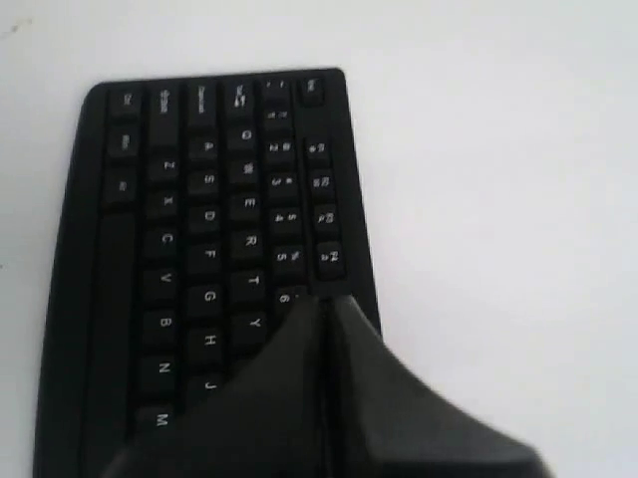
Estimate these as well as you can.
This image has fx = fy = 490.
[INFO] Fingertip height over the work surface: 11 cm
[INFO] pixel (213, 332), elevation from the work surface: 2 cm
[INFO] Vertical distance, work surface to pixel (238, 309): 2 cm
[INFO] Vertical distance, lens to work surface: 24 cm
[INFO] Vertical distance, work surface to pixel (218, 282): 2 cm
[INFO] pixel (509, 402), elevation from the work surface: 0 cm
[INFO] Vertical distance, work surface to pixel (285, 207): 2 cm
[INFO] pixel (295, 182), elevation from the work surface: 2 cm
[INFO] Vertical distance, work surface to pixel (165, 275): 2 cm
